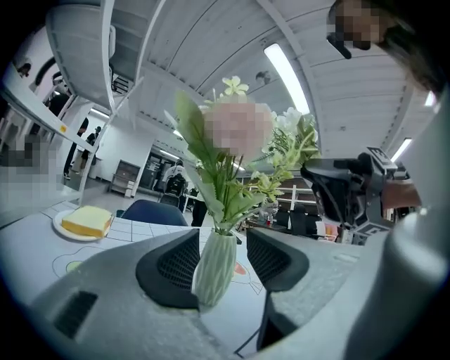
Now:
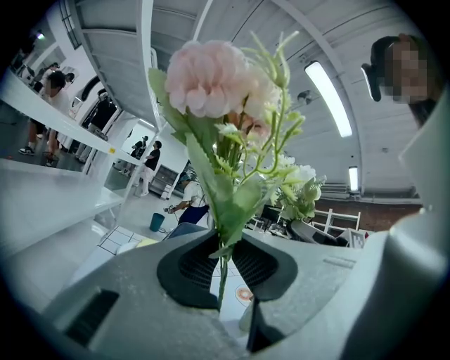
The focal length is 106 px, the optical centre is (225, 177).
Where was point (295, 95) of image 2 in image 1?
[254, 76]
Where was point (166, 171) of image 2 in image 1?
[127, 166]
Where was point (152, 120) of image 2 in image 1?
[107, 103]
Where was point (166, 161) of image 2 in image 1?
[125, 155]
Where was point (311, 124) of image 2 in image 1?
[270, 106]
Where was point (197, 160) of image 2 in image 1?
moved
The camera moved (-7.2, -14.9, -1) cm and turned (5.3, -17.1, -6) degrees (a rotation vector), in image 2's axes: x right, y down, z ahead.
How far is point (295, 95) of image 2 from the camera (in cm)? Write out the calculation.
In image 1: (254, 76)
Lens distortion: too large to triangulate
Depth by eye ≈ 130.7 cm
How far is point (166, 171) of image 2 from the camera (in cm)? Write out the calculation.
In image 1: (127, 166)
Lens distortion: too large to triangulate
Depth by eye ≈ 439.7 cm
